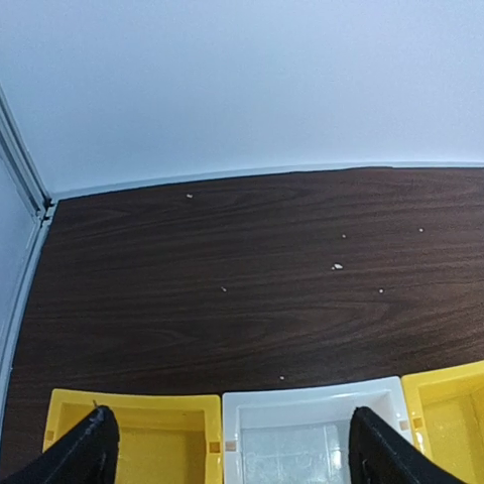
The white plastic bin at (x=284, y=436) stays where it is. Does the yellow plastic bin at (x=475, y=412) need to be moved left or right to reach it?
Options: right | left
left
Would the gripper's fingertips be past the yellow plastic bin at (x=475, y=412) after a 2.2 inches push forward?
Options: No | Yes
No
